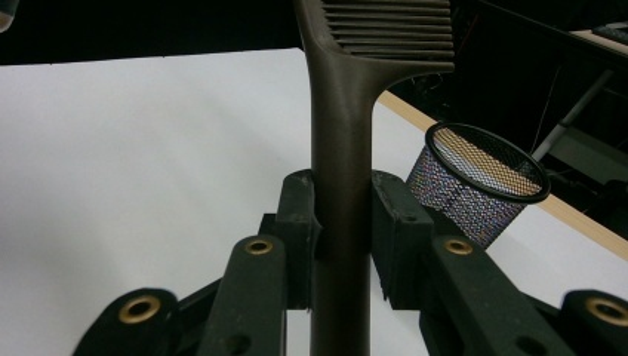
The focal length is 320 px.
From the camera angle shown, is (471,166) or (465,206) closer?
(465,206)

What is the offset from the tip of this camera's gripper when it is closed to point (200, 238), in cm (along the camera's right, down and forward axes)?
(-9.2, 3.8, 12.7)

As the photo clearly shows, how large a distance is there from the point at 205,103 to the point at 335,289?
345 mm

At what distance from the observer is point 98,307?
0.187 m

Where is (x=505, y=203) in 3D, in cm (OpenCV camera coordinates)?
(12.2, 1.7, 20.2)

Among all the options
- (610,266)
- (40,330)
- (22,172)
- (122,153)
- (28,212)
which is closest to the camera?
(40,330)

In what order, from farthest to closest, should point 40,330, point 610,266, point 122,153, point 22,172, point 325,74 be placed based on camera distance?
point 610,266
point 122,153
point 22,172
point 40,330
point 325,74

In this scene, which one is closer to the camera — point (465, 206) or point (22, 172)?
point (465, 206)

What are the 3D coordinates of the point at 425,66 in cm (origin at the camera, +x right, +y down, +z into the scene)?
(2.9, -2.9, 8.4)

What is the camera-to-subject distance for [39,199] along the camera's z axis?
9.14 inches

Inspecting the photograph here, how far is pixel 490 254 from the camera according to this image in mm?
296

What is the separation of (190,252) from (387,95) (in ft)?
1.428

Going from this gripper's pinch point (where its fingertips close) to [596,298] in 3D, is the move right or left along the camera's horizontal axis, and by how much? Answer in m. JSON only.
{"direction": "right", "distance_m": 0.039}

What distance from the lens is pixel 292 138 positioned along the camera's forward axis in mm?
366

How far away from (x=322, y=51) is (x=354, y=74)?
1.0cm

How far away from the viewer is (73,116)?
309 mm

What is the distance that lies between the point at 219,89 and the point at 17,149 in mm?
213

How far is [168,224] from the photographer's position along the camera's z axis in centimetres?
24.1

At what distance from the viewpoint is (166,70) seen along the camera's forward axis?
1.372ft

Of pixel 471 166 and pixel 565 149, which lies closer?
pixel 471 166

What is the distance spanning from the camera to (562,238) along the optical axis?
339mm

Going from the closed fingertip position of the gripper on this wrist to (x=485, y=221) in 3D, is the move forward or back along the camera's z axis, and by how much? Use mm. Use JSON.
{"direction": "forward", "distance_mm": 103}

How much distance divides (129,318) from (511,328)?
0.060 meters

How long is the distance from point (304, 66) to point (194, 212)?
0.360 m

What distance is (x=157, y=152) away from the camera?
0.298 m

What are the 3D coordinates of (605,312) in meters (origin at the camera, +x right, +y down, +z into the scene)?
(0.050, 0.023, 0.055)

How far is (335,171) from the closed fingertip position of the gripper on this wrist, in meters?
0.031
